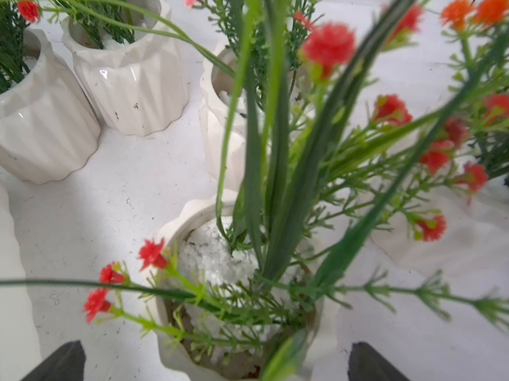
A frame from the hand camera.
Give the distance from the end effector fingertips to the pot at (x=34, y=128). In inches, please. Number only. 7.6
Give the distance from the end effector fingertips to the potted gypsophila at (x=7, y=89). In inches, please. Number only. 8.4
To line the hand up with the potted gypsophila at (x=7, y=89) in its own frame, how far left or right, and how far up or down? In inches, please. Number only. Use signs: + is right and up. (-5.8, 2.7)
